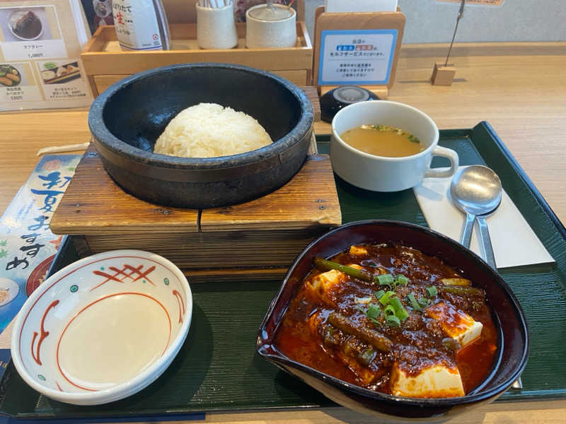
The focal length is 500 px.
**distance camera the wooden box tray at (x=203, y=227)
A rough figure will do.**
36 cm

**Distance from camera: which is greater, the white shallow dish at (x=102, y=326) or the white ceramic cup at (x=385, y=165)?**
The white ceramic cup

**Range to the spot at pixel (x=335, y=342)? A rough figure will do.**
32 cm

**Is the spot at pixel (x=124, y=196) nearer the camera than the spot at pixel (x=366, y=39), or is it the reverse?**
The spot at pixel (x=124, y=196)

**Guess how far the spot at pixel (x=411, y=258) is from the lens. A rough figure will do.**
37 cm

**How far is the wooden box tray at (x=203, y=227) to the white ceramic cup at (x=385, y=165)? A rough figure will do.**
16 cm

